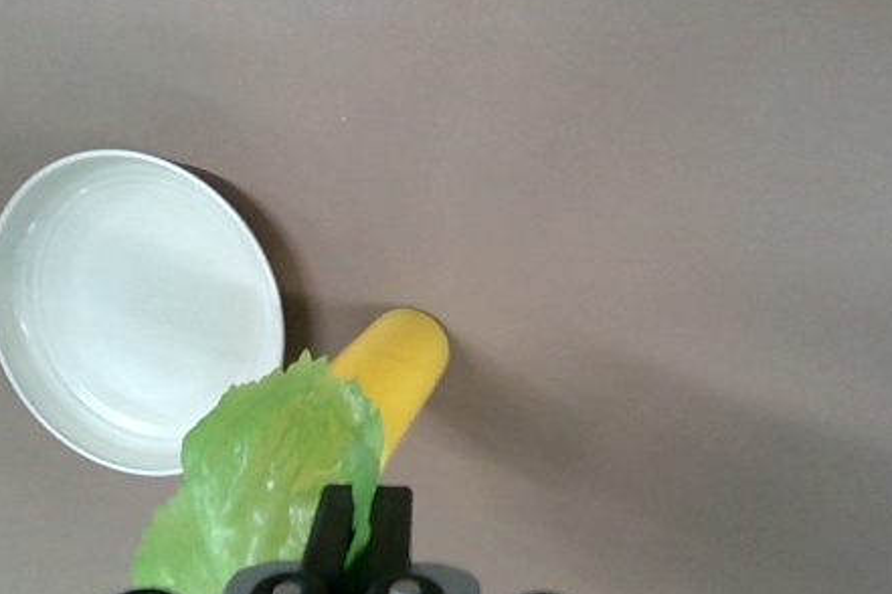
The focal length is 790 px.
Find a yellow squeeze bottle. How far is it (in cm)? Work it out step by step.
Pixel: (397, 358)
Opposite edges: (345, 351), (423, 401)
Size in pixels = sqrt((423 - 345)**2 + (401 - 351)**2) = 93 px
Physical size ~ 4.4 cm
Depth = focal length * physical size / size in pixels = 790 * 4.4 / 93 = 37.4 cm
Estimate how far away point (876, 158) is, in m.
0.37
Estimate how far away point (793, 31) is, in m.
0.37
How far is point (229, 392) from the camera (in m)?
0.18
